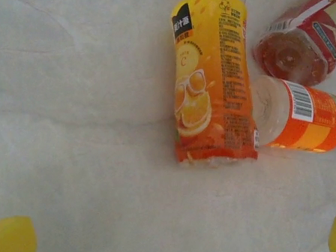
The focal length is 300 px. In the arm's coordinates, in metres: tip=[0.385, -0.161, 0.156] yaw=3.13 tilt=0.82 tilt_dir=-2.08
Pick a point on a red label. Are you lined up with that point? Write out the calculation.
Red label: pixel (319, 25)
Going straight down, the gripper lands at: (95, 211)
Offset right in the picture ≈ 0.163 m
Offset up in the picture ≈ 0.149 m
Picture right, in the arm's axes = (cos(yaw), sin(yaw)) = (cos(3.13), sin(3.13)) = (-1.000, 0.012)
Picture up, in the arm's axes = (-sin(yaw), cos(yaw)) = (-0.012, -1.000)
Move = offset right × picture right + offset up × picture up = 0.163 × (-1.000, 0.012) + 0.149 × (-0.012, -1.000) = (-0.165, -0.147) m
Target = tip + move = (0.385, -0.161) + (-0.165, -0.147) = (0.220, -0.308) m
Distance to move = √((-0.165)² + (-0.147)²) = 0.221 m
Lined up (within 0.02 m)? 0.221 ≥ 0.02, so no
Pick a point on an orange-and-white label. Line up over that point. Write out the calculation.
Orange-and-white label: pixel (311, 119)
Going straight down, the gripper lands at: (95, 211)
Offset right in the picture ≈ 0.151 m
Offset up in the picture ≈ 0.067 m
Picture right, in the arm's axes = (cos(yaw), sin(yaw)) = (cos(3.13), sin(3.13)) = (-1.000, 0.012)
Picture up, in the arm's axes = (-sin(yaw), cos(yaw)) = (-0.012, -1.000)
Move = offset right × picture right + offset up × picture up = 0.151 × (-1.000, 0.012) + 0.067 × (-0.012, -1.000) = (-0.152, -0.065) m
Target = tip + move = (0.385, -0.161) + (-0.152, -0.065) = (0.233, -0.226) m
Distance to move = √((-0.152)² + (-0.065)²) = 0.165 m
Already lined up (within 0.02 m)? 0.165 ≥ 0.02, so no
